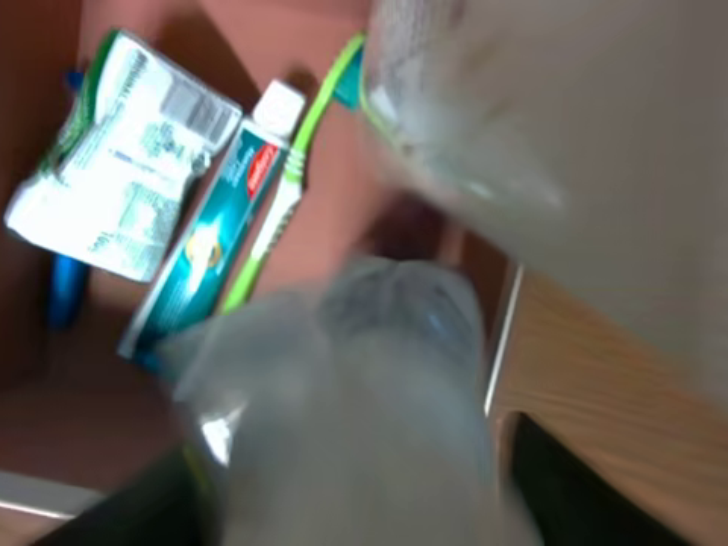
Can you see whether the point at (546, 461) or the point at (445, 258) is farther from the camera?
the point at (445, 258)
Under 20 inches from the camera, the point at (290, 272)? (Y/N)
Y
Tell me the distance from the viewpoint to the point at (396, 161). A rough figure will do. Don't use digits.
nine inches
